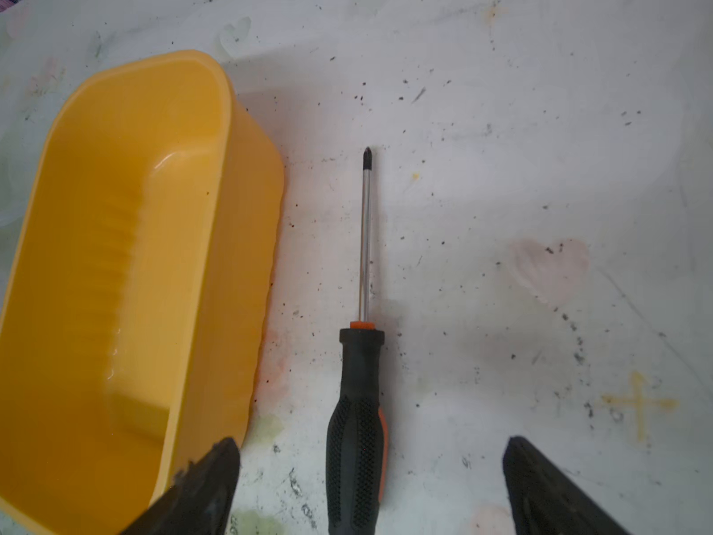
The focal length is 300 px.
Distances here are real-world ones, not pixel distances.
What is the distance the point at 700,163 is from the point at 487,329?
12.0cm

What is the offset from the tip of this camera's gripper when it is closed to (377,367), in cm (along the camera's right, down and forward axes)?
(0.7, -0.4, 6.5)

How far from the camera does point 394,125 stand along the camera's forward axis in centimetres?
19.7

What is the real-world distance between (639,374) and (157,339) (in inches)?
11.88

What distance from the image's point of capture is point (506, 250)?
15.8 centimetres

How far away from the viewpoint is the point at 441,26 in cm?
19.7

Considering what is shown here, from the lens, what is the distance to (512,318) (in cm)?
15.1

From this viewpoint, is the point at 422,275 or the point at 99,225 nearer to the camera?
the point at 422,275

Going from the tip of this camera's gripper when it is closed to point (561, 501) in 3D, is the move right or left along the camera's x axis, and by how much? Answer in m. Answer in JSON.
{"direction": "right", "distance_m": 0.042}

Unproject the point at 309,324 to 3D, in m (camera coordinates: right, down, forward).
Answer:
(-0.030, 0.035, 0.194)

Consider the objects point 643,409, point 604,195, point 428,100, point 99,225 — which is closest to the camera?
point 643,409

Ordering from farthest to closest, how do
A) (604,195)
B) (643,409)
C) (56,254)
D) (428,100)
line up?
(56,254)
(428,100)
(604,195)
(643,409)

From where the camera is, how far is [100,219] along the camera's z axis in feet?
0.78

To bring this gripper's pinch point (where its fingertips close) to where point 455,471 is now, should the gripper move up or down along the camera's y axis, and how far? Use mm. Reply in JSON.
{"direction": "down", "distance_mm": 44}

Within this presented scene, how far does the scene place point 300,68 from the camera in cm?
23.6

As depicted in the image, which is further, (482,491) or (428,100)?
(428,100)

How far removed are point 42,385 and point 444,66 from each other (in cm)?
32.7

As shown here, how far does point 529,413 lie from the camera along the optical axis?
0.460ft

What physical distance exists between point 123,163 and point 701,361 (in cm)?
37.1

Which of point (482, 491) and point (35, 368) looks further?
point (35, 368)

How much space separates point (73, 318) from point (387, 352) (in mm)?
226

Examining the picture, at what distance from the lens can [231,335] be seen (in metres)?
0.17

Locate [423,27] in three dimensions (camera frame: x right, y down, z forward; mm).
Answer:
(45, -148, 202)

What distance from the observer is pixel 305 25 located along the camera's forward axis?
24.3cm

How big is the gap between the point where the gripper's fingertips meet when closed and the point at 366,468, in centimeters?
5.7

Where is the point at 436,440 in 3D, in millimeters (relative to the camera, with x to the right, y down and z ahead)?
(43, 86, 154)

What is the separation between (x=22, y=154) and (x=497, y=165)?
525mm
